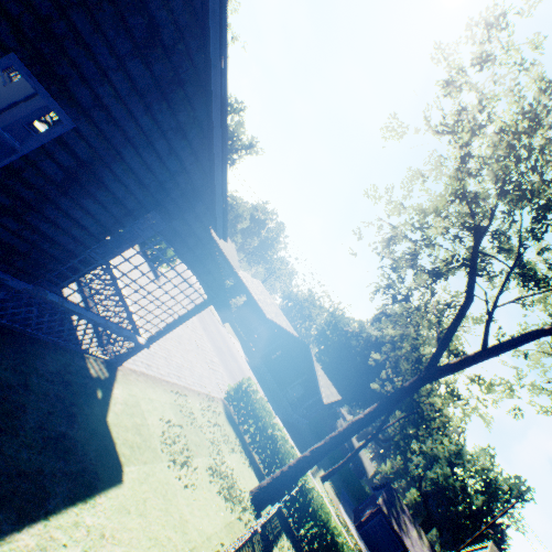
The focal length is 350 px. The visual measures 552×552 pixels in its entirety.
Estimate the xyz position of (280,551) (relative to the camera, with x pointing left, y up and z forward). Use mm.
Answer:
(-172, -10142, 13417)

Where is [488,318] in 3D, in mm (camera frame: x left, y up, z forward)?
(-8018, -1596, 13172)

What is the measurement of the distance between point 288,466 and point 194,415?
4212 millimetres

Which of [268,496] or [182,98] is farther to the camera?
[268,496]

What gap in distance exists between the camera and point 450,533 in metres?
70.4

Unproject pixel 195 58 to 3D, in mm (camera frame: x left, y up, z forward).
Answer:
(1154, 3125, 4977)

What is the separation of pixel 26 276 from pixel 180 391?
8.77m

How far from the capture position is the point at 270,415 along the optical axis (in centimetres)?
1823

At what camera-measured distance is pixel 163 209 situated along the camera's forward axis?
24.7 ft

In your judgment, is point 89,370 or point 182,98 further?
point 89,370

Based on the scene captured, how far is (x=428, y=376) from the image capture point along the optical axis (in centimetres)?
1418

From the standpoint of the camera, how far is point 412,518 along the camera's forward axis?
134 ft

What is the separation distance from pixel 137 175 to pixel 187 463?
8.68 metres

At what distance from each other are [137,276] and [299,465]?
11677mm

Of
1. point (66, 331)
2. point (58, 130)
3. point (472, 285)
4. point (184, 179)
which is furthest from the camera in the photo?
point (472, 285)

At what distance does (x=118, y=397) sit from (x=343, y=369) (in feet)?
178

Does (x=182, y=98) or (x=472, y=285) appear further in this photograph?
(x=472, y=285)

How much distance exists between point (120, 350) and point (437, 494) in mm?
75277

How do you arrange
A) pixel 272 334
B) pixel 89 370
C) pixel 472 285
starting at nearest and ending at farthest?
pixel 89 370 → pixel 472 285 → pixel 272 334

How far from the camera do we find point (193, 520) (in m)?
9.12

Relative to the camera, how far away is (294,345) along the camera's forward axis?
41543 mm

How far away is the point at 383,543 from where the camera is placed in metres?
36.7

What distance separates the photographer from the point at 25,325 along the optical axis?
761 cm
